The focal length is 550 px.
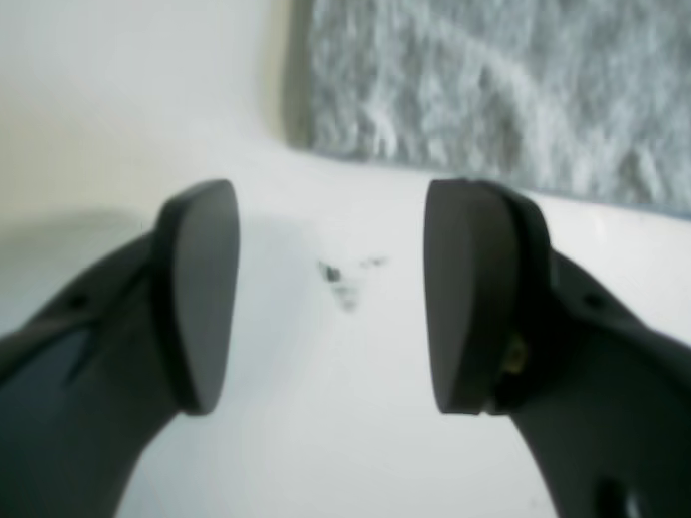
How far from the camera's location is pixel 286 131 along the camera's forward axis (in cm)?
14.3

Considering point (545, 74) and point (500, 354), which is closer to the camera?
point (500, 354)

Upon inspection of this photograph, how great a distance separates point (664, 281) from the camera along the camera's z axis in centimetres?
16.7

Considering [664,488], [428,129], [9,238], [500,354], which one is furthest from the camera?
[428,129]

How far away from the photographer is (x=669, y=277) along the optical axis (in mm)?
167

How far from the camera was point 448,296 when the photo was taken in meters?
0.097

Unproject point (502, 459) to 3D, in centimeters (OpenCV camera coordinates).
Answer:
(4.4, 5.6, 15.3)

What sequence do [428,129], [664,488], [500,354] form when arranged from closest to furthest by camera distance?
[664,488] → [500,354] → [428,129]

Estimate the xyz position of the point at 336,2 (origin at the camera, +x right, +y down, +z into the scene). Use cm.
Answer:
(-0.2, -6.9, 14.6)

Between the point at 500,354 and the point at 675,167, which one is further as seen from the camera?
the point at 675,167

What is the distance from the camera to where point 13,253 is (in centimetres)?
13.0

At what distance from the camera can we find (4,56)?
0.131 m

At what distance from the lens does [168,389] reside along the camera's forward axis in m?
0.094

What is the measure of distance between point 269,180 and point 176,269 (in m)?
0.062

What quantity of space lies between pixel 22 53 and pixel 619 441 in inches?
5.88

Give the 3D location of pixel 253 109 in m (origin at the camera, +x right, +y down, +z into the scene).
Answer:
(-0.024, -0.039, 0.142)

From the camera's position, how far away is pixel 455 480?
5.89 inches

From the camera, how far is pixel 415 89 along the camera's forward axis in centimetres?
14.9

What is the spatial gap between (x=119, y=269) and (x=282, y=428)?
0.073 metres

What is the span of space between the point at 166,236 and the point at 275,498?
85 millimetres

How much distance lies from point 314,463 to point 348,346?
31mm

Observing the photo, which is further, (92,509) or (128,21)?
(128,21)

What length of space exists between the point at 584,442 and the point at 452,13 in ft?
0.400
